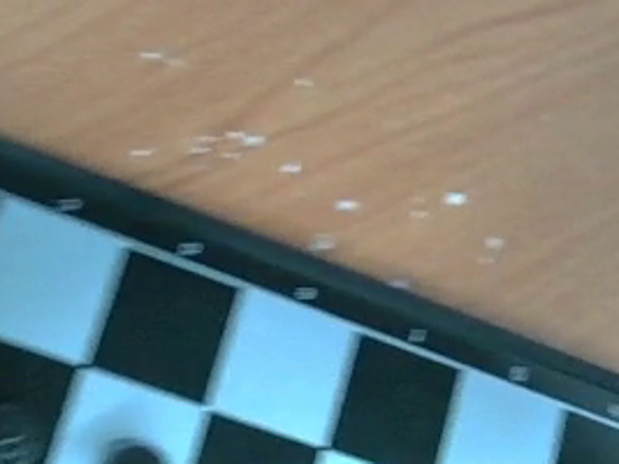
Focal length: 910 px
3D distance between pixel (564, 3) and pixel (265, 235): 129 millimetres
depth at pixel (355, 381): 231 millimetres
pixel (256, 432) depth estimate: 218 millimetres
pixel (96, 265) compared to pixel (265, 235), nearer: Pixel (96, 265)
